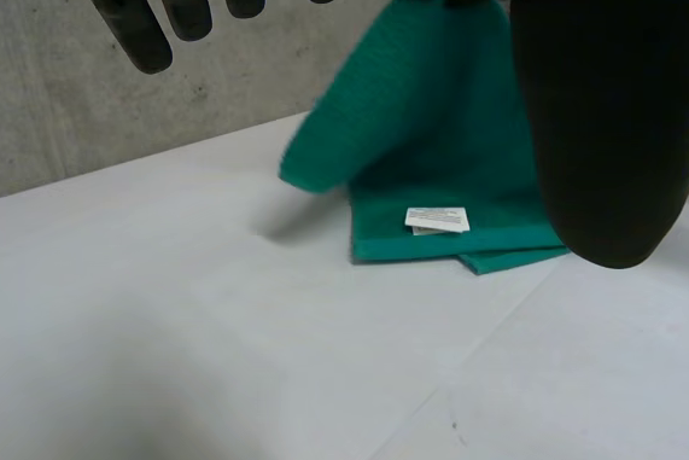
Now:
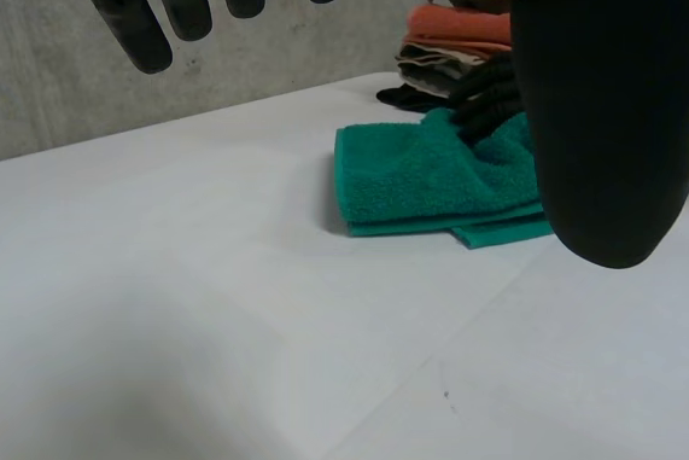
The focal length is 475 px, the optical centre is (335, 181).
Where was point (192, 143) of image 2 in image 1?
[201, 169]
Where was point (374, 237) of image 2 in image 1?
[381, 264]
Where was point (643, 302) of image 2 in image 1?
[648, 326]
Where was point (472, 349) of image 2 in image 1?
[479, 378]
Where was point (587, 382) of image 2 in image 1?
[593, 410]
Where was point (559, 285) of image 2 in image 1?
[564, 310]
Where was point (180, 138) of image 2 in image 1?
[189, 165]
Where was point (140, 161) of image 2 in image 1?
[151, 190]
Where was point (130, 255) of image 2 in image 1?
[144, 288]
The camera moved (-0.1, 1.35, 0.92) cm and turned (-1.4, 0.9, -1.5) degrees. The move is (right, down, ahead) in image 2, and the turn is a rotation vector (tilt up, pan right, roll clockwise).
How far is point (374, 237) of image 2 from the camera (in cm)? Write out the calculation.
Same point in image 1: (381, 264)
Lens distortion: small
Without the rotation = (381, 264) rotated by (1.4, -0.9, 1.5) degrees = (371, 253)
Parallax in y = 253 - 237 = 16 px
Pixels from centre = 253 - 181 = 72 px
Depth = (focal length × move down - pixels from centre × move ahead) / parallax = (475 × 1.35 - 72 × 0.92) / 16 = (641.25 - 66.24) / 16 = 575.01 / 16 = 35.9 cm
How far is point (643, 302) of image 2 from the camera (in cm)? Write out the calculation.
Same point in image 1: (648, 326)
Lens distortion: small
Without the rotation = (648, 326) rotated by (1.4, -0.9, 1.5) degrees = (632, 320)
Parallax in y = 320 - 302 = 18 px
Pixels from centre = 320 - 181 = 139 px
Depth = (focal length × move down - pixels from centre × move ahead) / parallax = (475 × 1.35 - 139 × 0.92) / 18 = (641.25 - 127.88) / 18 = 513.37 / 18 = 28.5 cm
